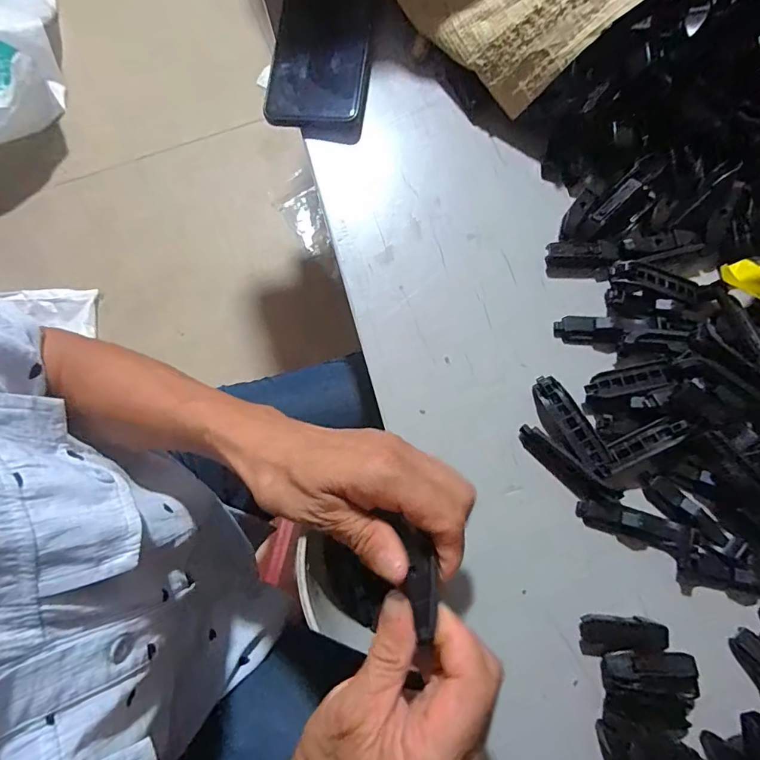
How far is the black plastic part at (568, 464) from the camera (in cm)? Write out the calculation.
Endpoints: (520, 427), (617, 499)
Real span ≈ 8.1 cm
Span in pixels = sqrt((617 - 520)^2 + (499 - 427)^2) = 121 px
Focal length ≈ 470 px
Depth = focal length * real span / span in pixels = 470 * 8.1 / 121 = 31.5 cm
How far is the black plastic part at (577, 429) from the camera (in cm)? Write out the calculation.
Endpoints: (536, 379), (607, 480)
Real span ≈ 8.4 cm
Span in pixels = sqrt((607 - 536)^2 + (480 - 379)^2) = 123 px
Depth = focal length * real span / span in pixels = 470 * 8.4 / 123 = 32.1 cm
